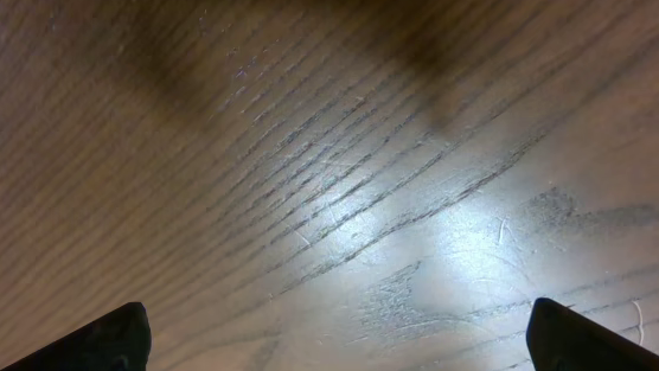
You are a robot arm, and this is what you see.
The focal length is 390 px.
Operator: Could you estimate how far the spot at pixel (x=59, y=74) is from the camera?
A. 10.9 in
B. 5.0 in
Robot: B.
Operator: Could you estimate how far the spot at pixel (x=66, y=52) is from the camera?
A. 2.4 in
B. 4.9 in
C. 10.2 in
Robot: B.
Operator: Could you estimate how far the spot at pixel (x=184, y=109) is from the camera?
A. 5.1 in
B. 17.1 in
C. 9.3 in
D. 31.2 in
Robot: A.
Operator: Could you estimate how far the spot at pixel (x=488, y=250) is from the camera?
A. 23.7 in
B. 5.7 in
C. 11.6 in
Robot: B.
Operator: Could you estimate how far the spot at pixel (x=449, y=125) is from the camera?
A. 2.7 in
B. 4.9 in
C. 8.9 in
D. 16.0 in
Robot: B.
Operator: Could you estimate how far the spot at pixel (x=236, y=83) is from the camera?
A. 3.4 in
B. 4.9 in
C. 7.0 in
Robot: B.
